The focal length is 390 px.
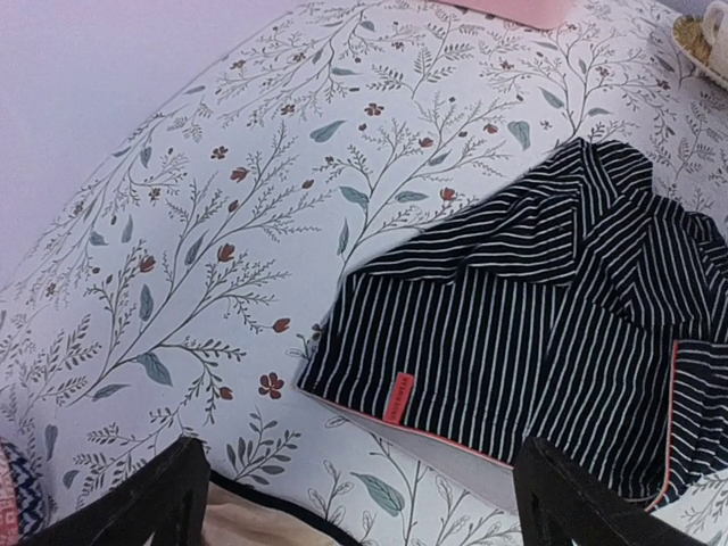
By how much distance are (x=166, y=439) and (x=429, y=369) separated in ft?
0.57

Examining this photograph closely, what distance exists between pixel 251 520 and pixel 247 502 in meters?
0.01

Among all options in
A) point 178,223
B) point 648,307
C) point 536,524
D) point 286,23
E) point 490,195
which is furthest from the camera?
point 286,23

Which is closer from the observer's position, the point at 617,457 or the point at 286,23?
the point at 617,457

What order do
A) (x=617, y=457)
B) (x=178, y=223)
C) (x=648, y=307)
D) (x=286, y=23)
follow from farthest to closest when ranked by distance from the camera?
1. (x=286, y=23)
2. (x=178, y=223)
3. (x=648, y=307)
4. (x=617, y=457)

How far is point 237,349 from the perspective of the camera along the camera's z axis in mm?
238

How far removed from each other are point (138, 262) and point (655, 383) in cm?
37.7

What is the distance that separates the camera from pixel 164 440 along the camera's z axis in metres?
0.22

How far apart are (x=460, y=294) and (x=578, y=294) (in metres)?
0.07

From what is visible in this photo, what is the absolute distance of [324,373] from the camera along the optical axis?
0.22m

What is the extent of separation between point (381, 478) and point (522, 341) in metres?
0.11

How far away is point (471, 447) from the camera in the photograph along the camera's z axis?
0.19 meters

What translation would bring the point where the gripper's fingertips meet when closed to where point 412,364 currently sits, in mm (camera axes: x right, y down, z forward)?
(29, 3, 121)

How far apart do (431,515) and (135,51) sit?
1.547 feet

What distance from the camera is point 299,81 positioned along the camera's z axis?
1.150 ft

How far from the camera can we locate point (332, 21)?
40.0 centimetres

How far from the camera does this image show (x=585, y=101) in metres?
0.29

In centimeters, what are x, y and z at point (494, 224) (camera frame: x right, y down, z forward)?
(8.7, -2.8, 24.3)

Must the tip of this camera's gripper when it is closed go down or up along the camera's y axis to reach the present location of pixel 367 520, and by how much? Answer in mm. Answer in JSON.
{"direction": "down", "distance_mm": 86}

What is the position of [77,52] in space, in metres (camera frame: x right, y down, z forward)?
(-0.272, -0.206, 0.265)

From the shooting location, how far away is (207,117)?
0.35 meters

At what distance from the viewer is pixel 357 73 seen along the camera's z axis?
0.34m

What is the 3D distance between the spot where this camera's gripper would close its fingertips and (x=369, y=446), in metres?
0.12

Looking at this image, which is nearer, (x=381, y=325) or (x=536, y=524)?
(x=536, y=524)

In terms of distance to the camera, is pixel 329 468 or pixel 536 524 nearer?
pixel 536 524

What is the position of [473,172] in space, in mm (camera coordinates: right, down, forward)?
(83, -70, 270)

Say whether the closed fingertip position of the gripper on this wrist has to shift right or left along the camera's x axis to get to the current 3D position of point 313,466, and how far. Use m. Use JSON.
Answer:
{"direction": "left", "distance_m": 0.027}
